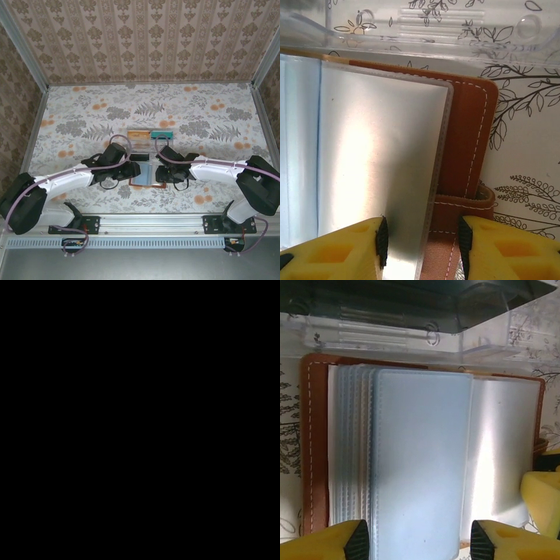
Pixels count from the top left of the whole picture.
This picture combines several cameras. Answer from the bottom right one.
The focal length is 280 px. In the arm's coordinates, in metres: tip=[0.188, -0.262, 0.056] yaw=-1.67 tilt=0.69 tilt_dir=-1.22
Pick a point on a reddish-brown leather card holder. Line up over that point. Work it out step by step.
Reddish-brown leather card holder: pixel (313, 458)
Going straight down, the gripper lands at: (382, 506)
Offset right in the picture ≈ -0.022 m
Offset up in the picture ≈ 0.021 m
Picture right, in the arm's axes = (cos(yaw), sin(yaw)) = (cos(-1.67), sin(-1.67)) = (-0.099, -0.995)
Picture up, in the arm's axes = (-sin(yaw), cos(yaw)) = (0.995, -0.099)
Move = offset right * picture right + offset up * picture up = -0.022 * (-0.099, -0.995) + 0.021 * (0.995, -0.099) = (0.023, 0.020) m
Target = tip + move = (0.188, -0.262) + (0.023, 0.020) = (0.211, -0.242) m
Length of the move = sqrt(0.023^2 + 0.020^2) = 0.030 m
Lined up before the move (within 0.02 m)? 0.030 >= 0.02, so no
